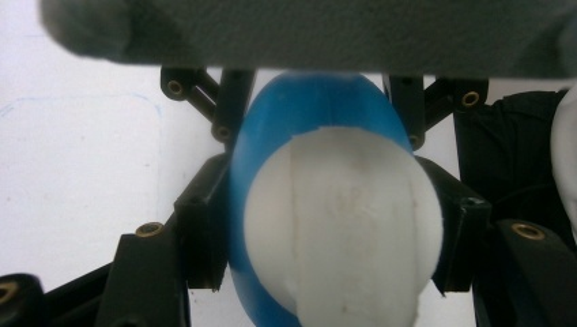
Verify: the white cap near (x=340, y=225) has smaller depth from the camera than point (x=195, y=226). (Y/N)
Y
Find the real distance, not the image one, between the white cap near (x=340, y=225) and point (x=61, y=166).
0.343 metres
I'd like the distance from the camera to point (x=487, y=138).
0.413 metres
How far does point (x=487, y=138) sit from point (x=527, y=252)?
0.422 metres
